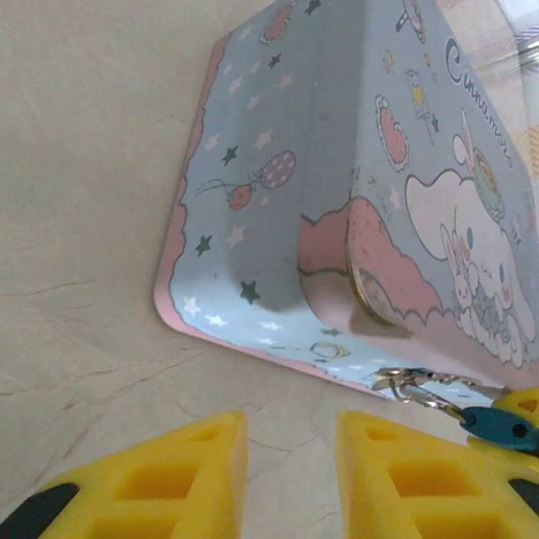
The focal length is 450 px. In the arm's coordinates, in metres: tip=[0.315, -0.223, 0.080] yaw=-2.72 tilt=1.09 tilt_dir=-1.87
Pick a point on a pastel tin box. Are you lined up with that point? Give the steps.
Pastel tin box: pixel (352, 236)
Spot straight below the gripper: (123, 422)
Gap right in the picture: about 0.002 m
Gap up in the picture: about 0.039 m
Picture right, in the arm's axes = (cos(yaw), sin(yaw)) = (cos(-2.72), sin(-2.72)) = (-0.912, -0.409)
Picture up, in the arm's axes = (-sin(yaw), cos(yaw)) = (0.409, -0.912)
Move = gap right * picture right + gap up * picture up = 0.002 * (-0.912, -0.409) + 0.039 * (0.409, -0.912) = (0.014, -0.036) m
New position = tip + move = (0.315, -0.223) + (0.014, -0.036) = (0.329, -0.259) m
Length of the move = sqrt(0.014^2 + (-0.036)^2) = 0.039 m
Lined up (within 0.02 m)? 0.039 >= 0.02, so no
